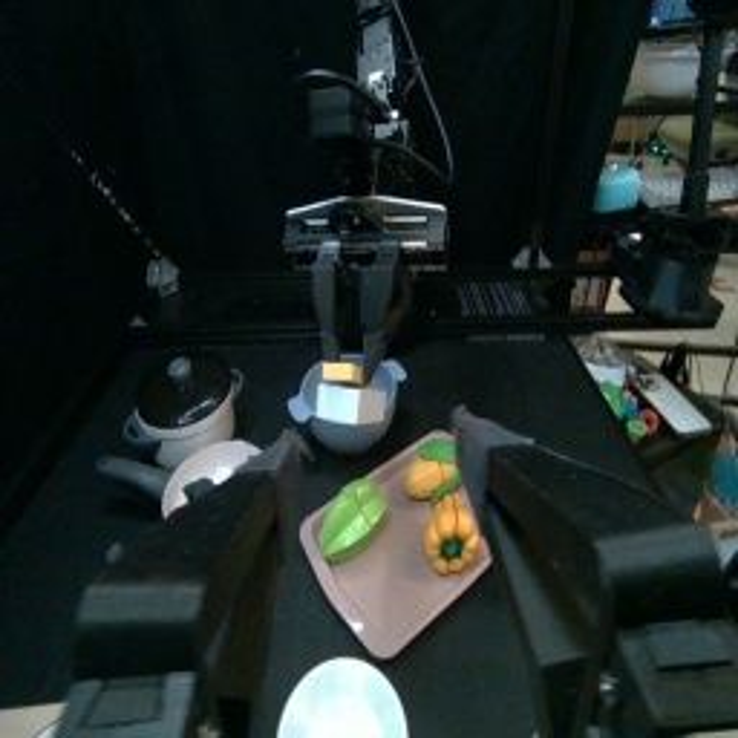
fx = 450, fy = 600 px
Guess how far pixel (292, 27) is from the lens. 726 millimeters
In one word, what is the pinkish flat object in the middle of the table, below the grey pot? Tray
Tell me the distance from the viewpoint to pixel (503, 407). 614 millimeters
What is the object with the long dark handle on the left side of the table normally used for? Frying food
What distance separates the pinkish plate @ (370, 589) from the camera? 425 millimeters
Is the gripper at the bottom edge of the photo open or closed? It is open.
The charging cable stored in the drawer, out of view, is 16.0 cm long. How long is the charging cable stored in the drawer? The charging cable is 16.0 cm long.
